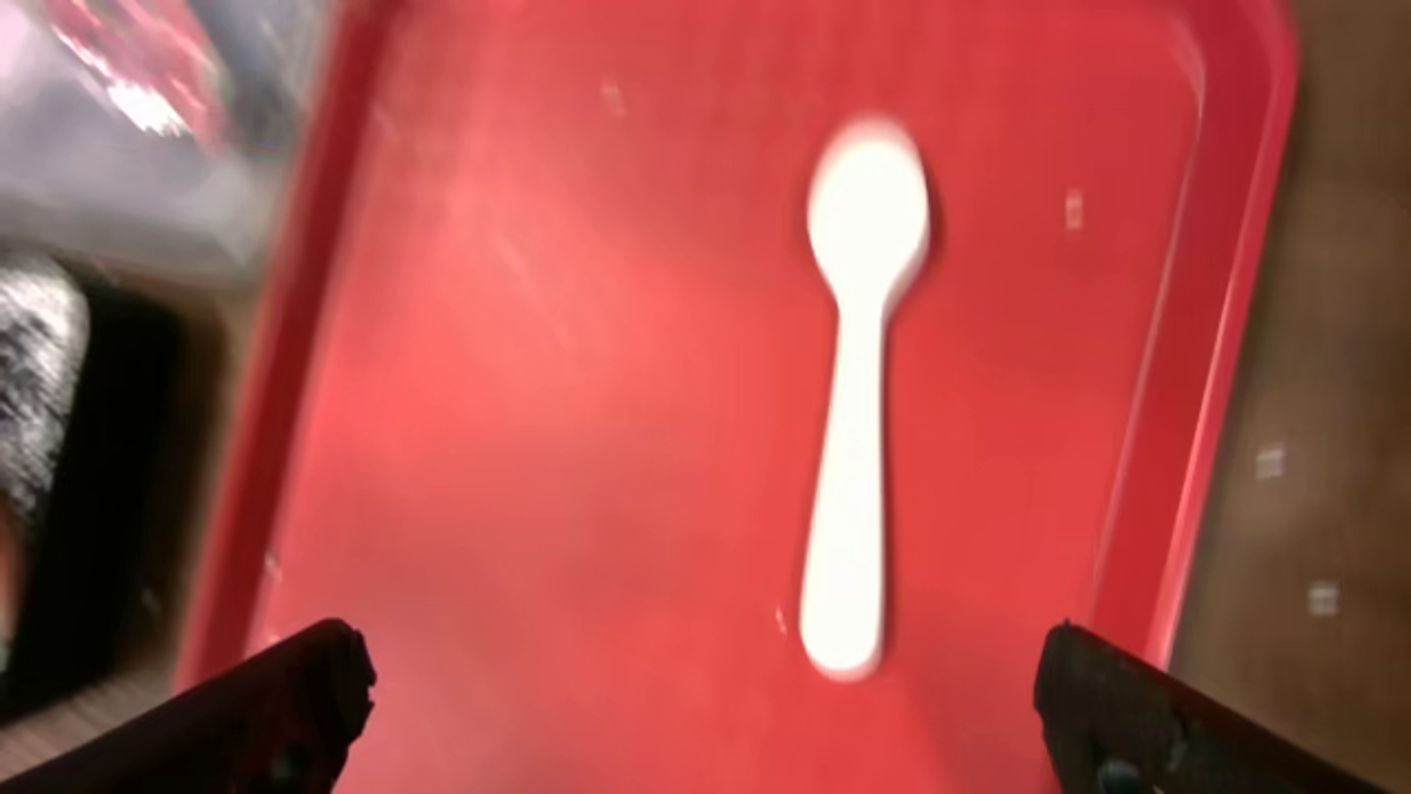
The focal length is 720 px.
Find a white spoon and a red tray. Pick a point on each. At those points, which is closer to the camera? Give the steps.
White spoon: at (860, 420), depth ≈ 20.7 cm
Red tray: at (510, 398), depth ≈ 24.3 cm
Depths: 20.7 < 24.3
Closer to the camera: white spoon
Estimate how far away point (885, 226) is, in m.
0.205
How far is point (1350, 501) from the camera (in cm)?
18.0
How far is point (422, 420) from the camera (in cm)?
25.2
